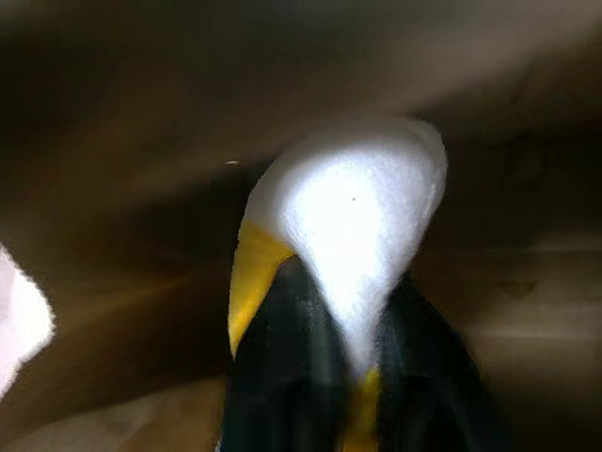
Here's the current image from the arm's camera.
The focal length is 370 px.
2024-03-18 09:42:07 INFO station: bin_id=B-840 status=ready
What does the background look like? It is a dim, blurry brown surface with darker and lighter streaks.
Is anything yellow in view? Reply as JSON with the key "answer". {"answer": "yes"}
Say the depth of the white-and-yellow egg toy near (357, 217). In inches, please. No need to be exact. Spell it out. Three inches
What's the distance from my viewpoint to pixel (360, 155) in inches? No need to be exact. Spell it out. Three inches
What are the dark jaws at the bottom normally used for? gripping and holding things
Taking 1.9 inches as the threshold, is pixel (343, 337) beyond it from the camera? Write 1 for yes and 0 for no. 1
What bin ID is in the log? The bin ID in the log is B-840.
